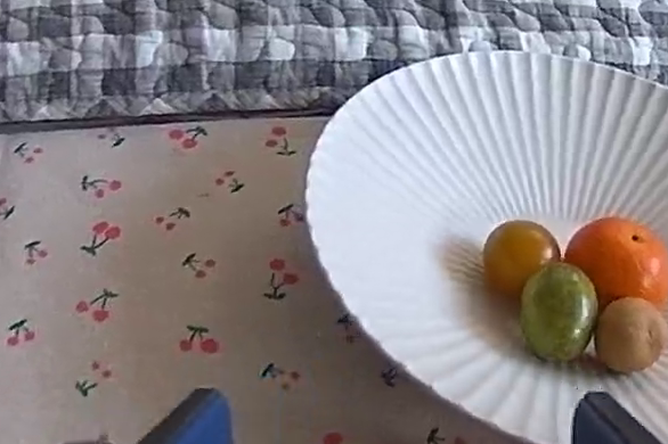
Q: Across, is the green fruit at (556,297) bigger than 2in?
A: No
B: Yes
A: A: No
Q: need distance the green fruit at (556,297) to the orange tomato at (626,256)
A: 1.4in
B: 3.0in
C: 0.7in
A: A: 1.4in
